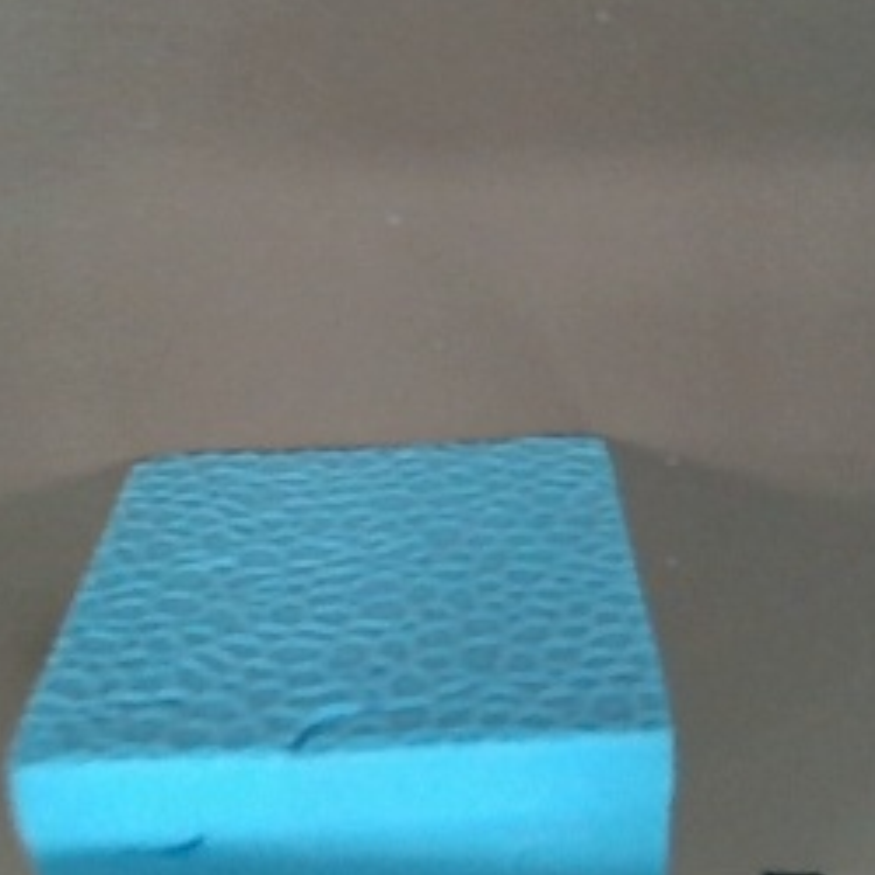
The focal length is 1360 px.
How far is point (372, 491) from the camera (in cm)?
16.1
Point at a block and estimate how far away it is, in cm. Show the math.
Pixel: (348, 764)
Endpoints: (26, 848), (669, 811)
Size in pixels = √((669 − 26)² + (848 − 811)²) = 644 px
Actual size ≈ 5.8 cm
Depth = focal length × actual size / size in pixels = 1360 × 5.8 / 644 = 12.2 cm
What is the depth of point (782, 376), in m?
0.17
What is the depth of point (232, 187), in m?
0.16
